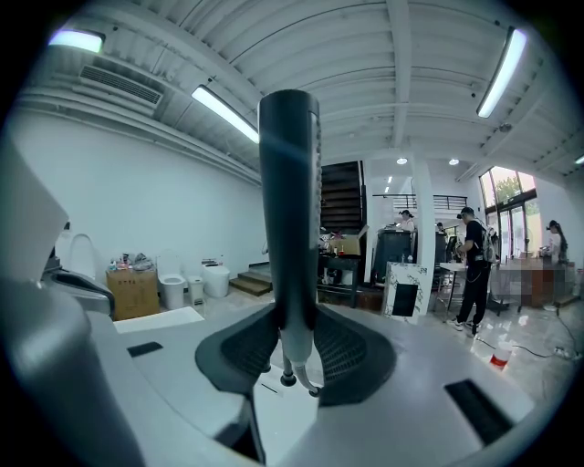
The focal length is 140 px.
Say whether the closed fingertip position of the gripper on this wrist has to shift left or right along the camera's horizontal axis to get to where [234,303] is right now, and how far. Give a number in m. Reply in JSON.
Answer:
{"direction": "left", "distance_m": 1.070}

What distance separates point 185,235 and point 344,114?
11.992 feet

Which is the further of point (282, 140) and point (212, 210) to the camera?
point (212, 210)

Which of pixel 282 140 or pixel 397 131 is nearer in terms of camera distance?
pixel 282 140

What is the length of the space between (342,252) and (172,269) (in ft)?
10.046

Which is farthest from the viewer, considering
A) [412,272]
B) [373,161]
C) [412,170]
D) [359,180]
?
[359,180]

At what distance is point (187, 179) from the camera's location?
232.6cm

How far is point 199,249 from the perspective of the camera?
2620 millimetres

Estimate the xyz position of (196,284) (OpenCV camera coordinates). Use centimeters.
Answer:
(-156.1, 82.7, 190.2)

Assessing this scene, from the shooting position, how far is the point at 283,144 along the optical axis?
70 millimetres

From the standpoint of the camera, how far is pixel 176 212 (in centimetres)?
219.8

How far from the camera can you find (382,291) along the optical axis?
2138 millimetres

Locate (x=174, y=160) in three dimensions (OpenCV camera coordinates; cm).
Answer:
(-233.6, -142.8, 204.8)

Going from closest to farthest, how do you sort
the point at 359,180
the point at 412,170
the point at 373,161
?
the point at 412,170 < the point at 373,161 < the point at 359,180

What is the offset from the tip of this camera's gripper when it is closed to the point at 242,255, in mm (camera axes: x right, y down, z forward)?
(-1388, 572, 3539)

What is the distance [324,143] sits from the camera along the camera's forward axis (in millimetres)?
2611

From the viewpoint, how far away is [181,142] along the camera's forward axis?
1841 mm

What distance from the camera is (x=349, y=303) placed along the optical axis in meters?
2.342

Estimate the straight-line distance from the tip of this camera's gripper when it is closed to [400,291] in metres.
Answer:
2.168

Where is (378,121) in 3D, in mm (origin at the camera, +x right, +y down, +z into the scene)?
(1466, -1921, 1769)

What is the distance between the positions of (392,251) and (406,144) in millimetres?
2118

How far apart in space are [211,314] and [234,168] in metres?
2.982

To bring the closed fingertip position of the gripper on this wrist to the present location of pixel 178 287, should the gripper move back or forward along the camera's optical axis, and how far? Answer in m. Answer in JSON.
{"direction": "forward", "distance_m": 1.574}

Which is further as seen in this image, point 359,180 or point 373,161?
point 359,180

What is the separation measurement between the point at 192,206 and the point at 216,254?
121.9 cm

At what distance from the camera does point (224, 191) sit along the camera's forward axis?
3.132 metres

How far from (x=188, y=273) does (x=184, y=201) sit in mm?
1467
